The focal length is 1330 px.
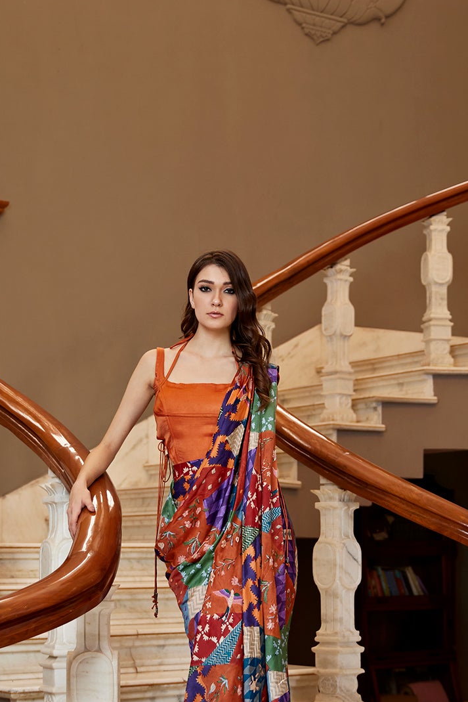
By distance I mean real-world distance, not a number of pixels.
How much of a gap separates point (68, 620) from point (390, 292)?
509 cm

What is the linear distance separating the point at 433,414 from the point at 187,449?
2.69 m

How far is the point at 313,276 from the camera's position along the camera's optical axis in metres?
7.17

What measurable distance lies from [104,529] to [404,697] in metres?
4.21

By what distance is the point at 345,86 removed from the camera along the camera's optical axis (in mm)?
7594

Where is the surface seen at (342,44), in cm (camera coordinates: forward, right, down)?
(762, 61, -170)

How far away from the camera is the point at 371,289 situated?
756 cm

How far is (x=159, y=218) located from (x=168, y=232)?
0.27 feet

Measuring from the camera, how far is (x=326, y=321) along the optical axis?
18.8 feet

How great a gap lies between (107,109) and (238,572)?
3.97m

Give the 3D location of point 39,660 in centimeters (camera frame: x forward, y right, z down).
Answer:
(401, -59, 94)

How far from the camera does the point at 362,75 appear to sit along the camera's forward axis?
7676 mm

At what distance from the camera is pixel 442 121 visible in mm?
7986

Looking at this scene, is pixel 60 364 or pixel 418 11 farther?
pixel 418 11

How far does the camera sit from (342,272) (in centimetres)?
576

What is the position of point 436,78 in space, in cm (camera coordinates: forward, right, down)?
(801, 120, -160)

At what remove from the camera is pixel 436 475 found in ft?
25.2

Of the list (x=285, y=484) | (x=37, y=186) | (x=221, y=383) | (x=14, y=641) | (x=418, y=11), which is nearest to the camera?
(x=14, y=641)

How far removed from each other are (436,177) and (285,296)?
4.51 ft

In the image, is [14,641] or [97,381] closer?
[14,641]

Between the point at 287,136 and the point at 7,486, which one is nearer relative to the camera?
the point at 7,486

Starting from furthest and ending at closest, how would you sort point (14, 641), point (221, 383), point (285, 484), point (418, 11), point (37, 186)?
1. point (418, 11)
2. point (37, 186)
3. point (285, 484)
4. point (221, 383)
5. point (14, 641)

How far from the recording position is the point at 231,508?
3.13 m
